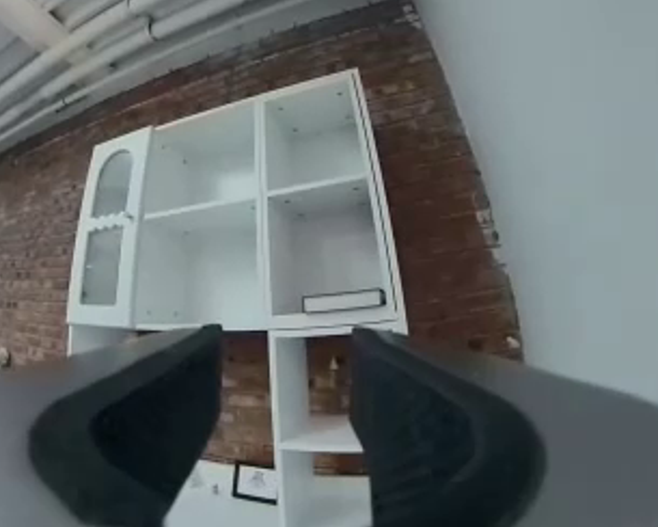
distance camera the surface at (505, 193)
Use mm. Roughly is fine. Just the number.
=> 822
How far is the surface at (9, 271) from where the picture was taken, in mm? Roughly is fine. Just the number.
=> 1536
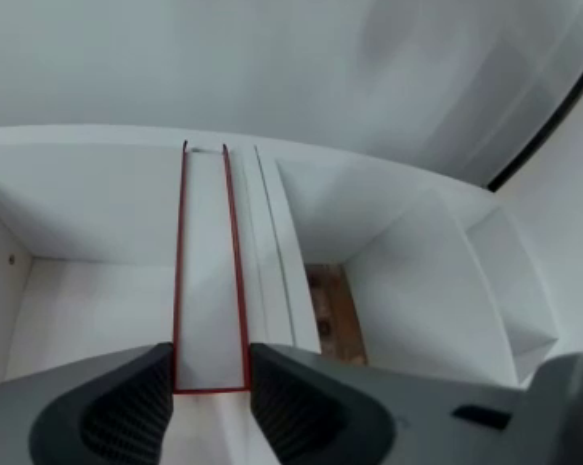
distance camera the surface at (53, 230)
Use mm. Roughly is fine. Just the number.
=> 214
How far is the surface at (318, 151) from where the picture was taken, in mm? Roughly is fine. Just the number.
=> 259
